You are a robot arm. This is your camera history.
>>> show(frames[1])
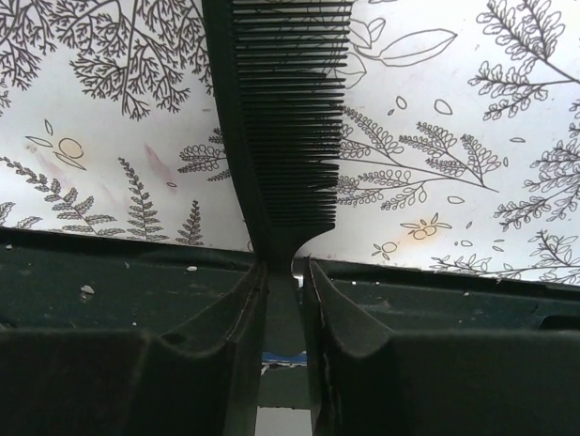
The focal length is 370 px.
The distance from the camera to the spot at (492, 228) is 14 centimeters.
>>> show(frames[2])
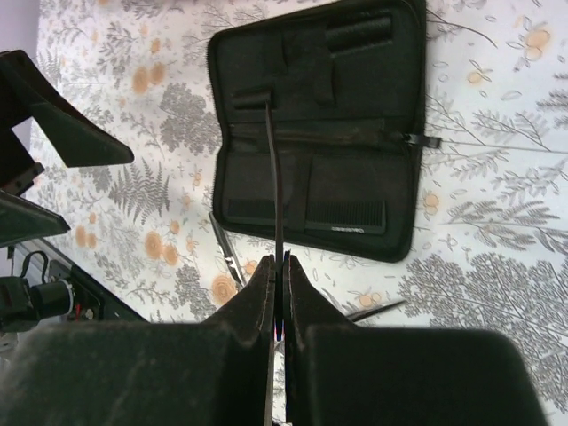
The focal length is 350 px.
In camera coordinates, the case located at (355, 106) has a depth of 30 centimeters.
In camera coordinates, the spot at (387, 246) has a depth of 29 centimeters.
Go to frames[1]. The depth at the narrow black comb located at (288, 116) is 11 centimeters.
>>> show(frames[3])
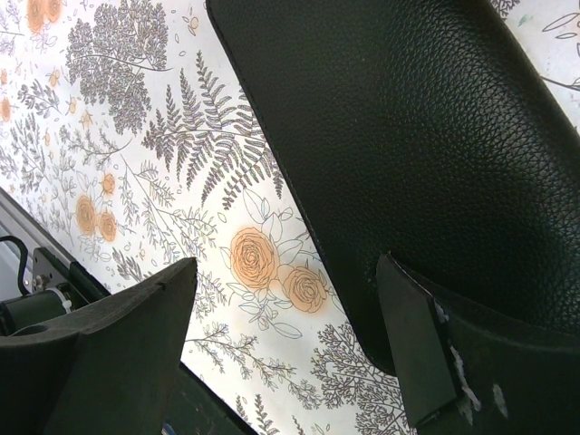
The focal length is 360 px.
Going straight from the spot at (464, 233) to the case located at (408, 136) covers 4 centimeters.
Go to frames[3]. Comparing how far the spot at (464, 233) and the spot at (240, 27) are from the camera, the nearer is the spot at (464, 233).
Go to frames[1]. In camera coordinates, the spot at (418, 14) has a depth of 10 centimeters.
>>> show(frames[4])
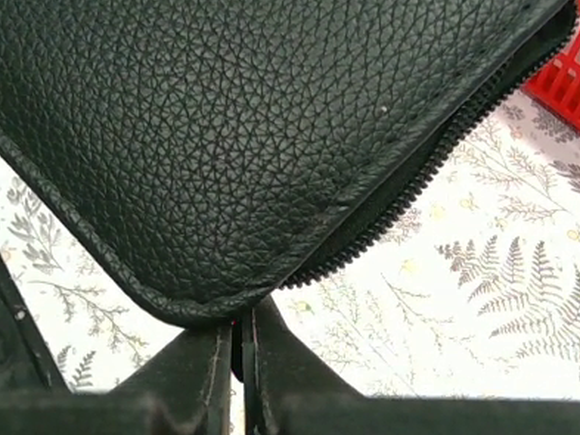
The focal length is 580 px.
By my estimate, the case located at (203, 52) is 10 centimeters from the camera.
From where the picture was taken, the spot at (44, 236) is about 47 centimeters away.
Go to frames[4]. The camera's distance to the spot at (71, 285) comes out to 45 centimeters.
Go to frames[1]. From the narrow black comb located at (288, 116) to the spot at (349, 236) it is 5 centimeters.
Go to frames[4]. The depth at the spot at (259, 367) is 9 centimeters.
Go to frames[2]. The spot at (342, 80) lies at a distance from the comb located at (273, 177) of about 11 centimeters.
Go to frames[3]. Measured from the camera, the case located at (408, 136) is 14 centimeters away.
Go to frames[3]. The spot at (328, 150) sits 16 centimeters from the camera.
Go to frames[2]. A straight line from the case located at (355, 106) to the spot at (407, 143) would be 6 centimeters long.
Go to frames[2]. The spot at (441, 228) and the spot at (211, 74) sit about 27 centimeters from each other.
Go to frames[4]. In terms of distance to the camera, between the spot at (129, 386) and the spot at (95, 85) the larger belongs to the spot at (95, 85).
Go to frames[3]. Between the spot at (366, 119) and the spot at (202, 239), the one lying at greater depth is the spot at (202, 239).
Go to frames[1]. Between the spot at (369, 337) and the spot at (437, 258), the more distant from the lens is the spot at (437, 258).
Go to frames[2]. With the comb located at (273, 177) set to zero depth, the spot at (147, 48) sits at 13 centimeters.
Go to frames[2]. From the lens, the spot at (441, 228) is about 28 centimeters away.
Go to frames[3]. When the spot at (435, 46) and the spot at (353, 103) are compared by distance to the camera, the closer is the spot at (435, 46).
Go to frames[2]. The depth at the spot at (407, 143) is 28 centimeters.
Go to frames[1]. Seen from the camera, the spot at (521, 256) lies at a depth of 15 centimeters.
